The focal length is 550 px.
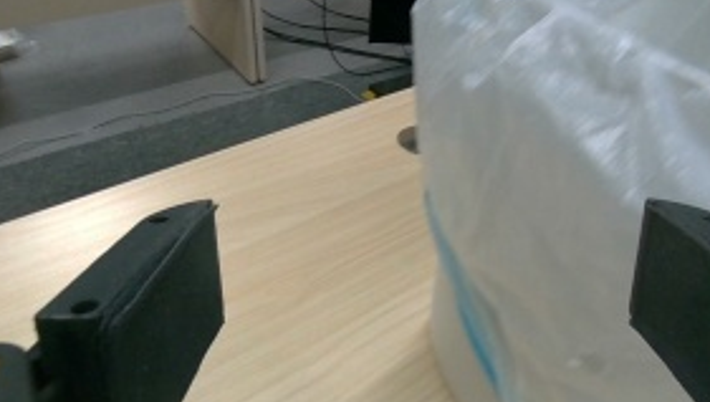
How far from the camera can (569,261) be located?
158 mm

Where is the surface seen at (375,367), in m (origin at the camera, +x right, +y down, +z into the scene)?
(0.013, 0.103, 0.341)

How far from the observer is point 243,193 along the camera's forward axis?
45.9cm

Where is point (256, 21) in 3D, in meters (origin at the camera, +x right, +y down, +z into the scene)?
(-0.304, -0.560, 1.715)

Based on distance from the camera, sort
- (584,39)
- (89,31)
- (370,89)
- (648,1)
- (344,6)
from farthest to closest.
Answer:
(344,6)
(89,31)
(370,89)
(648,1)
(584,39)

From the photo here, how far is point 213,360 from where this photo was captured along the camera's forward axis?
0.343 metres

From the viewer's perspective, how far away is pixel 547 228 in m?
0.162

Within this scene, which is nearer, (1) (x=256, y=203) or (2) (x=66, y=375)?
(2) (x=66, y=375)

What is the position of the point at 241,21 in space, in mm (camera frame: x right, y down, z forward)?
(-355, -566, 1736)

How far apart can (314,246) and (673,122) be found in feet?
1.025

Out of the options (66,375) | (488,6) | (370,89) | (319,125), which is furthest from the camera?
(370,89)

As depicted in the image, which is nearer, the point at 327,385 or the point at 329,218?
the point at 327,385

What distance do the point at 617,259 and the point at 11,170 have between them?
65.12 inches

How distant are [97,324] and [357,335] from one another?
306 mm

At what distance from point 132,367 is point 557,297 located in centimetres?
13.7

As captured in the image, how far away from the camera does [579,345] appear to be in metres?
0.173

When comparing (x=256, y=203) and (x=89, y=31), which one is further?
(x=89, y=31)

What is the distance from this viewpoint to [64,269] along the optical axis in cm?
39.2

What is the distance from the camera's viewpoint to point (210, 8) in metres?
1.899

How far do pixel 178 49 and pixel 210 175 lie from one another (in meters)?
1.708

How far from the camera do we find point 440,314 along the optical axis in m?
0.322

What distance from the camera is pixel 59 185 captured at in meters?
1.440
